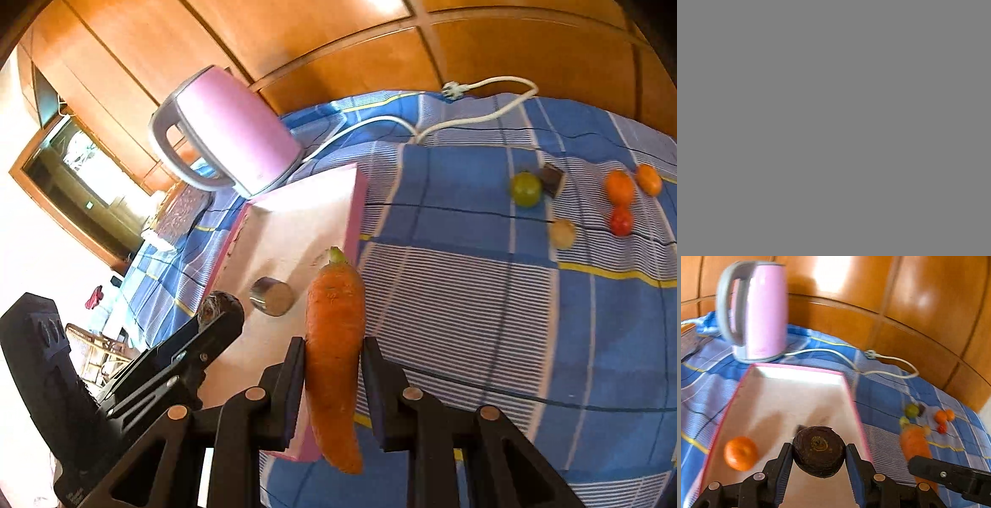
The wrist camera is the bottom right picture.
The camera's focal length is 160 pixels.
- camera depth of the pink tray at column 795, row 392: 276 mm
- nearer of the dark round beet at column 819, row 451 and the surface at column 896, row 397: The dark round beet at column 819, row 451
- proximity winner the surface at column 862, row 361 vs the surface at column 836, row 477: The surface at column 836, row 477
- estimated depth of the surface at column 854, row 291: 434 mm
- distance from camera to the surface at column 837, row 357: 456 mm
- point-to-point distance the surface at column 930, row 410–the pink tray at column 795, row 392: 371 mm
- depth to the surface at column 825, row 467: 95 mm
